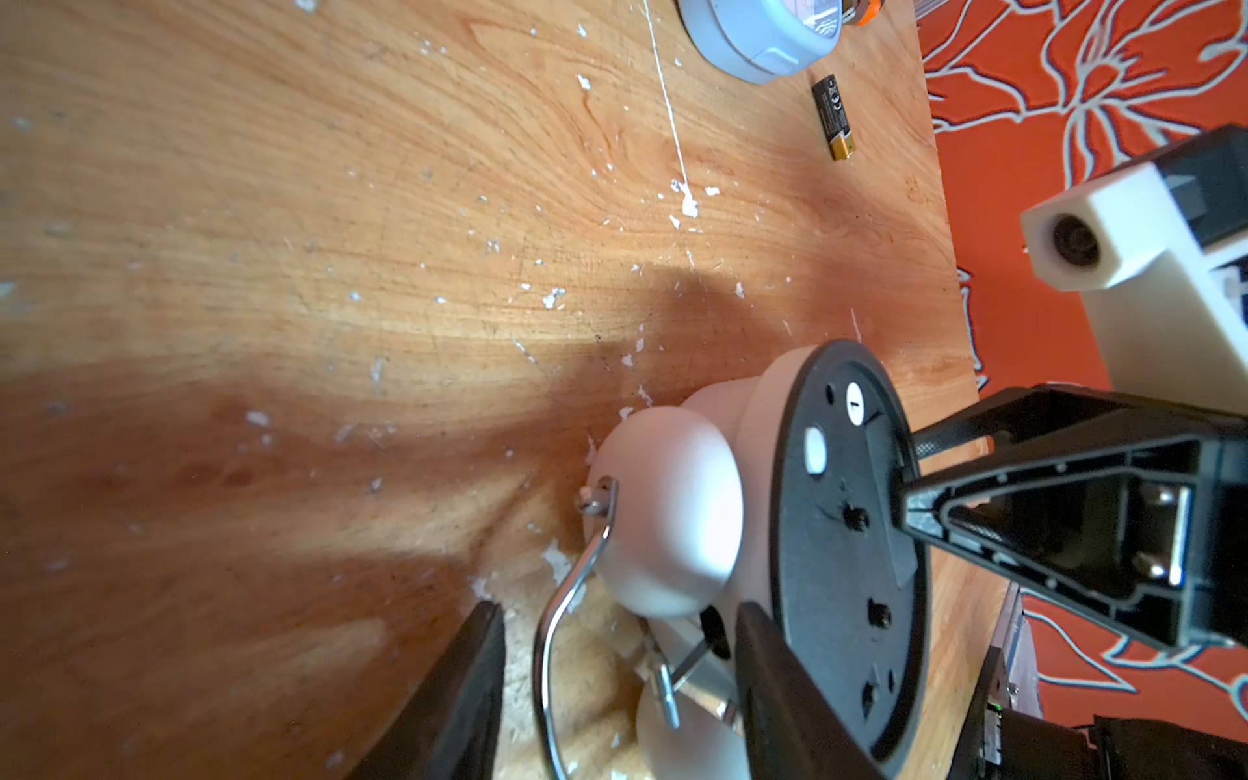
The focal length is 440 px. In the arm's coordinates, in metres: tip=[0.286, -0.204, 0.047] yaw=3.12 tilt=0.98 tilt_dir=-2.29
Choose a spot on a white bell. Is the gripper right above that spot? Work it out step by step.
White bell: pixel (668, 514)
Spot straight below the gripper: (554, 599)
Gap right in the image ≈ 0.003 m
Gap up in the image ≈ 0.022 m
Image right, in the arm's axes = (cos(yaw), sin(yaw)) = (cos(3.12), sin(3.12)) = (-1.000, 0.022)
Image up, in the arm's axes = (-sin(yaw), cos(yaw)) = (-0.022, -1.000)
Move = gap right × image right + gap up × image up = 0.003 × (-1.000, 0.022) + 0.022 × (-0.022, -1.000) = (-0.003, -0.022) m
New position = tip + move = (0.286, -0.204) + (-0.003, -0.022) = (0.283, -0.226) m
Distance to move = √((-0.003)² + (-0.022)²) = 0.022 m
Lined up (within 0.02 m)? 0.022 ≥ 0.02, so no
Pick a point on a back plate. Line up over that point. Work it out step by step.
Back plate: pixel (844, 574)
Spot straight below the gripper: (554, 599)
Gap right in the image ≈ 0.051 m
Gap up in the image ≈ 0.007 m
Image right, in the arm's axes = (cos(yaw), sin(yaw)) = (cos(3.12), sin(3.12)) = (-1.000, 0.022)
Image up, in the arm's axes = (-sin(yaw), cos(yaw)) = (-0.022, -1.000)
Move = gap right × image right + gap up × image up = 0.051 × (-1.000, 0.022) + 0.007 × (-0.022, -1.000) = (-0.051, -0.006) m
New position = tip + move = (0.286, -0.204) + (-0.051, -0.006) = (0.235, -0.210) m
Distance to move = √((-0.051)² + (-0.006)²) = 0.051 m
Lined up before the move (within 0.02 m)? 0.051 ≥ 0.02, so no
